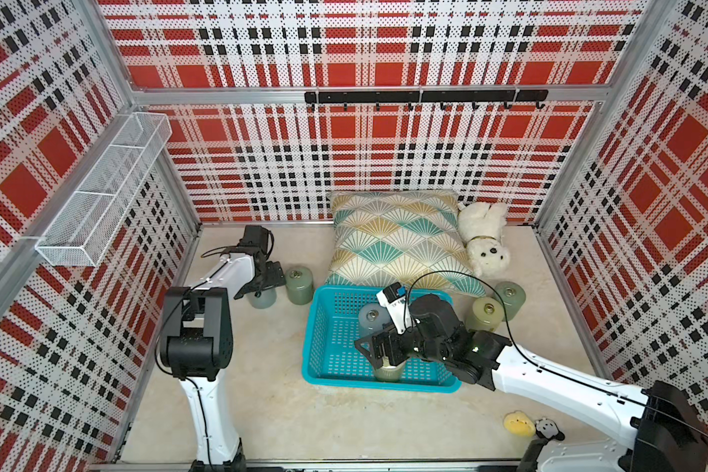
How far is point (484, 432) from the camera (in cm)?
81.7
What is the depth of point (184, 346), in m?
0.550
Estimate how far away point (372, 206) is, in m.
1.055
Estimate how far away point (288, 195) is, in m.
1.221
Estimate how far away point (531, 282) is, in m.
1.093
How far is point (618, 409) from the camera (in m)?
0.441
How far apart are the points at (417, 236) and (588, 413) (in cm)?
59.2
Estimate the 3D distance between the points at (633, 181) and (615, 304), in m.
0.308
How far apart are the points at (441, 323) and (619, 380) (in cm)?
66.6
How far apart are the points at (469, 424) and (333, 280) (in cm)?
46.7
